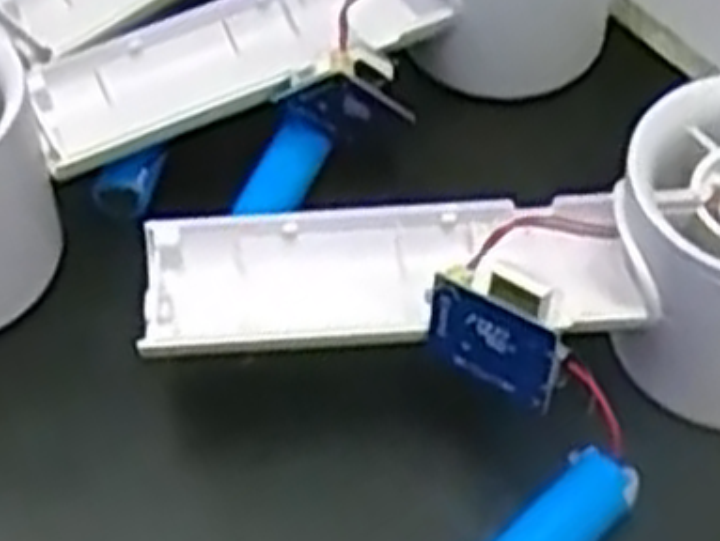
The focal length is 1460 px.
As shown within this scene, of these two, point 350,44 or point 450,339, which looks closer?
point 450,339

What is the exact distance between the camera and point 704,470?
33.1 cm

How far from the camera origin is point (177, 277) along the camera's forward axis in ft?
1.073

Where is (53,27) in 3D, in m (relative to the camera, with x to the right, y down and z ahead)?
(-0.081, -0.064, 0.382)

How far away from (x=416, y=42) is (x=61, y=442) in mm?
133

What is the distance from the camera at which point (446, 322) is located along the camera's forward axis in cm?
29.3

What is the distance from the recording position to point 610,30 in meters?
0.393

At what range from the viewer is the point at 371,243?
1.063 feet

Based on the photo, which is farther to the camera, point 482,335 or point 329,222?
point 329,222

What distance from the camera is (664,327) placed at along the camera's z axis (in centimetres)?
30.3

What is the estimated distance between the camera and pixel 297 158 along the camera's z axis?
14.32 inches

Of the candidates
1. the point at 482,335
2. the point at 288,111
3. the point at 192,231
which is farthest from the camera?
the point at 288,111

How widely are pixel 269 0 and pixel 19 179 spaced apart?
0.285 feet

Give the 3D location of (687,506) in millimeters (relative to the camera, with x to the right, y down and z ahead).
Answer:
(74, 53, 331)

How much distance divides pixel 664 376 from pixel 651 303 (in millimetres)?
20

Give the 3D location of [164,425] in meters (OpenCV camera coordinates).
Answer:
(-0.045, 0.036, 0.337)

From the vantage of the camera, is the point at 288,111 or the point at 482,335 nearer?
the point at 482,335

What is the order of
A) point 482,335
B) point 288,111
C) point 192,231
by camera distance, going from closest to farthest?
point 482,335, point 192,231, point 288,111

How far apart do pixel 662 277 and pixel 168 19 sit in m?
0.145

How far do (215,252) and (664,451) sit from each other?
11.0 cm

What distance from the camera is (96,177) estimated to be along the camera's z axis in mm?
352

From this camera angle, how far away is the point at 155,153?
0.350m

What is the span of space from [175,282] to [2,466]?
57mm
